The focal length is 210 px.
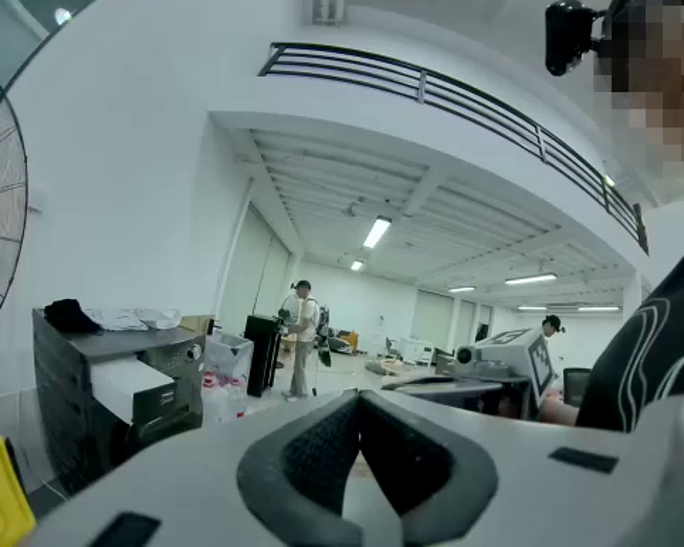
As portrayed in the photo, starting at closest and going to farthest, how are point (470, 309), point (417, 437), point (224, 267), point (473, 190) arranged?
point (417, 437), point (473, 190), point (224, 267), point (470, 309)

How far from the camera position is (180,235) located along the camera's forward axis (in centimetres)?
163.0

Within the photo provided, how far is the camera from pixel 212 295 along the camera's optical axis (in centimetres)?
236.2

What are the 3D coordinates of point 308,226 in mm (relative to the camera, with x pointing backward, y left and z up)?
(-4503, 712, 1012)

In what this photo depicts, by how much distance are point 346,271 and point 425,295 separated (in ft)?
7.407

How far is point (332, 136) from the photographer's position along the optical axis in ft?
5.394

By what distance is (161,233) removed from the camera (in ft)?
4.553

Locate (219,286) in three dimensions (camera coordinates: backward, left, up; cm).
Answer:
(-244.3, 149.8, -15.5)

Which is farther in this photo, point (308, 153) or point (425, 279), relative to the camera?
point (425, 279)

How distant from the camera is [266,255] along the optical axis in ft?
14.085

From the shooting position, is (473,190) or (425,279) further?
(425,279)

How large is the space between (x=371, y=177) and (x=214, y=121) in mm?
1775

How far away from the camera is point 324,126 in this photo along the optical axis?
154.5 cm

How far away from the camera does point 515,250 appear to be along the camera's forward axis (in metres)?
2.993

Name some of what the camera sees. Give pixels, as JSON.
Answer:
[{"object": "machine", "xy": [88, 405]}, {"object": "drawer", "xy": [131, 380]}]

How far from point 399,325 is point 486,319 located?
8.493ft

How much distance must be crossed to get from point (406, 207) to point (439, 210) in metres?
0.506

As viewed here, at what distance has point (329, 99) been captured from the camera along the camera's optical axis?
148.2 cm
